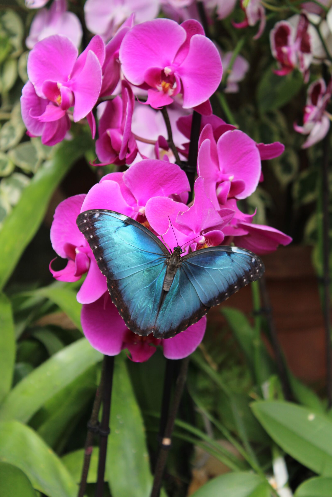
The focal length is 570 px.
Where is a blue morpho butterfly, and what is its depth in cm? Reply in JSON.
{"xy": [161, 274], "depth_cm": 36.1}
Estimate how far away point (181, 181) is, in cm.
36.1
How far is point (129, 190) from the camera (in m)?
0.37
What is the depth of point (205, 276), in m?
0.36
